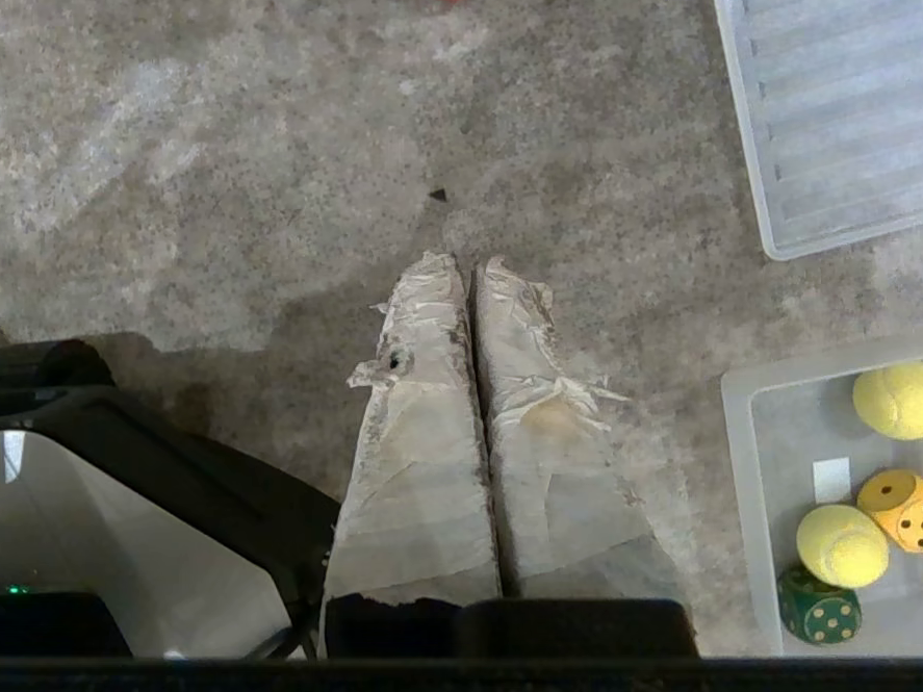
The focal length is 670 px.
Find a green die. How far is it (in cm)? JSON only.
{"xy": [819, 606], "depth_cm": 55.0}
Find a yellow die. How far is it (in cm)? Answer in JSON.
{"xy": [906, 510], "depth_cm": 52.7}
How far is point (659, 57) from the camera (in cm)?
51.8
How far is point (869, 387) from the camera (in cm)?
52.2
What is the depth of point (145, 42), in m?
0.54
